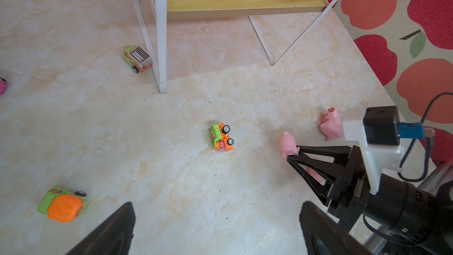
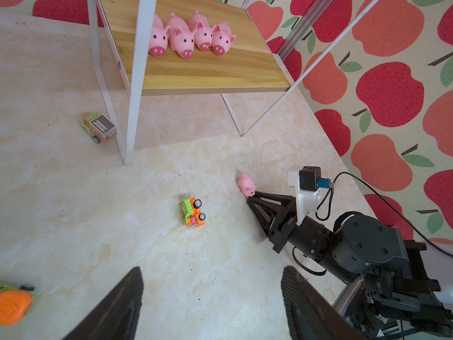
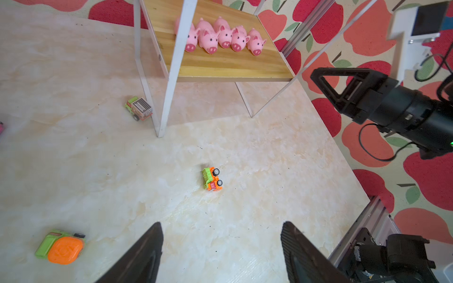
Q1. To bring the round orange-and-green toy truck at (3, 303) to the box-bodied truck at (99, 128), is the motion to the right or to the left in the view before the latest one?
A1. right

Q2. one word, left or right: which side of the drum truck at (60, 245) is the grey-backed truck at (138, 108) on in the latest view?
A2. right

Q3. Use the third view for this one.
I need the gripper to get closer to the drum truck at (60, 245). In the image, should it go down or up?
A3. down

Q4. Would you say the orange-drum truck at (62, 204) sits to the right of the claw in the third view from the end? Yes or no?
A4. no

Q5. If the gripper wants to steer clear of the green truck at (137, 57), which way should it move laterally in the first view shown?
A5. right

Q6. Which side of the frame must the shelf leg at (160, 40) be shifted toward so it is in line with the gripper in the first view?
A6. right

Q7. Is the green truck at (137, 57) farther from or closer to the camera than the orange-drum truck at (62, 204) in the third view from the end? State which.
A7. farther

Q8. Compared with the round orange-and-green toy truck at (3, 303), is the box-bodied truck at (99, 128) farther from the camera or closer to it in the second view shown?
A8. farther

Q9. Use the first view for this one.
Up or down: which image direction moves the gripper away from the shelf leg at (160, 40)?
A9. down

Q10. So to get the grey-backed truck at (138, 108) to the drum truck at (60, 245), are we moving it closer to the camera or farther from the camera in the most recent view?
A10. closer

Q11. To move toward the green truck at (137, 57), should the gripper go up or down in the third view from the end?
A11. up

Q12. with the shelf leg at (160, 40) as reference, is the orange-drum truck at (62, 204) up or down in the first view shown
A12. down

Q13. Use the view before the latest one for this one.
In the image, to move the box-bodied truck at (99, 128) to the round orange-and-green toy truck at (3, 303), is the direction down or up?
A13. down

